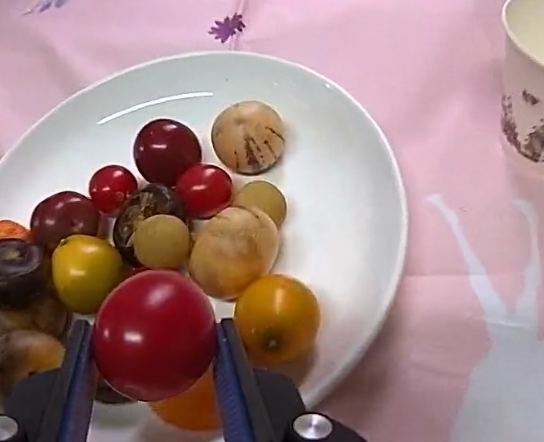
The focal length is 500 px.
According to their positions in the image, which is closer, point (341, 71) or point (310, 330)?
point (310, 330)

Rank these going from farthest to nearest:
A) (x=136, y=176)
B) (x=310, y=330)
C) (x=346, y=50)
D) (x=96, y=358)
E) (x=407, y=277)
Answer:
(x=346, y=50) → (x=136, y=176) → (x=407, y=277) → (x=310, y=330) → (x=96, y=358)

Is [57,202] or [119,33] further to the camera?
[119,33]

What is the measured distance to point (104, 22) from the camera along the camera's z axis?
0.401 m

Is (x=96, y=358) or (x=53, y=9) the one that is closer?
(x=96, y=358)

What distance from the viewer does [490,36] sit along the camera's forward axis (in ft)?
1.032

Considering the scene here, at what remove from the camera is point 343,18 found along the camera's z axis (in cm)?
34.5

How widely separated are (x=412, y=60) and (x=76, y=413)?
304mm

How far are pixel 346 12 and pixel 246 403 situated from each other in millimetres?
330

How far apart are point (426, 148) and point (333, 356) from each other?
0.464ft

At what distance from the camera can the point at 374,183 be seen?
253 mm

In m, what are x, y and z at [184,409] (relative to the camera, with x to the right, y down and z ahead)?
(-0.033, 0.077, 0.189)

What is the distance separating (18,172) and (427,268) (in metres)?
0.258

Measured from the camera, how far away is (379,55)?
1.056ft

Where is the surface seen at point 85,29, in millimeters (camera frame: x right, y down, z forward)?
(-162, -175, 398)

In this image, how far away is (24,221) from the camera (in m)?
0.287

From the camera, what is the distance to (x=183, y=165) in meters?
0.274

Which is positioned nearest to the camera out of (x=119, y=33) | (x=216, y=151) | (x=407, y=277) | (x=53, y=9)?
(x=407, y=277)

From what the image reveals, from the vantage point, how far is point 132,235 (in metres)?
0.225

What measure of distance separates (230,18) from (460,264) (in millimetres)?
256

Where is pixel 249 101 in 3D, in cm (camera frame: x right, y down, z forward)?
(-1.2, -6.8, 27.9)

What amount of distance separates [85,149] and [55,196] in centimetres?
6.9

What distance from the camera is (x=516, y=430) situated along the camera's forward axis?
0.632ft
